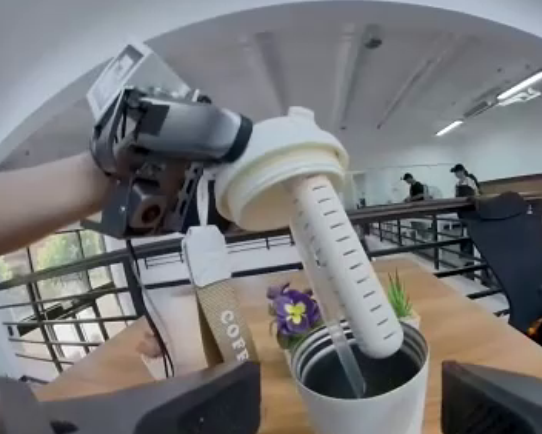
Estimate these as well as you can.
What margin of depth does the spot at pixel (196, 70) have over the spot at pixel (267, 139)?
3.148m
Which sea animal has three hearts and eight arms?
An octopus.
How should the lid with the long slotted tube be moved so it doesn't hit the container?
Keep it upright over the opening and move it slowly so the tube doesn't knock the rim.
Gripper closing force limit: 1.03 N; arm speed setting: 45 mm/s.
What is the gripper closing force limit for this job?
The gripper closing force limit is 1.03 N.
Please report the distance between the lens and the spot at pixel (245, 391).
0.073m
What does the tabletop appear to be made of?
Light-coloured wood.
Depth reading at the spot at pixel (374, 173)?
4.787m
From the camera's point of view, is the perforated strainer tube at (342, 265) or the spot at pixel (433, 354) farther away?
The spot at pixel (433, 354)
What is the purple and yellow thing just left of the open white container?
A flower, possibly a pansy.
